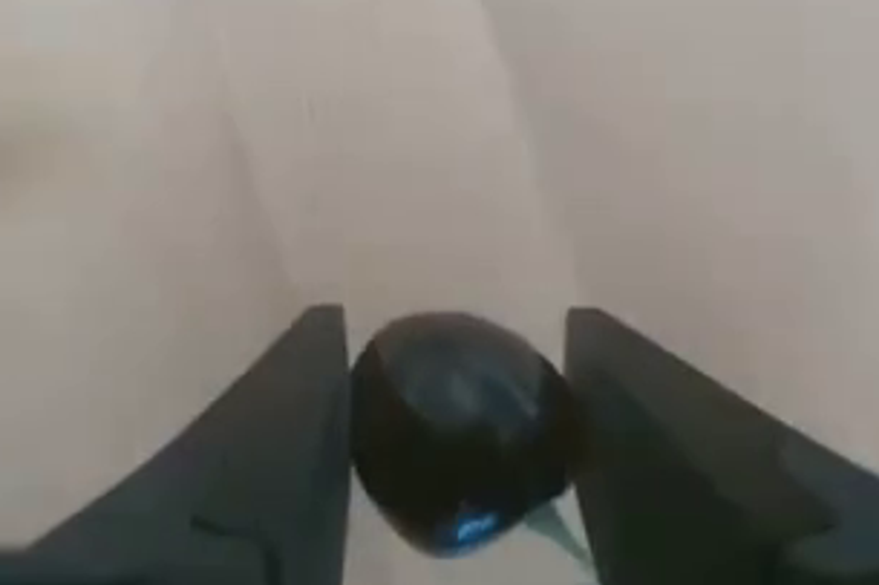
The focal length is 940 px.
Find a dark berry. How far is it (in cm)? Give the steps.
Position in the image: (462, 433)
Endpoints: (471, 315), (471, 551)
Size in pixels = 551 - 315 = 236 px
Actual size ≈ 2.3 cm
Distance = focal length * actual size / size in pixels = 940 * 2.3 / 236 = 9.2 cm
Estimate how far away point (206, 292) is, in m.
0.160
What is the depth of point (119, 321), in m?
0.161
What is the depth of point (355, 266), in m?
0.157
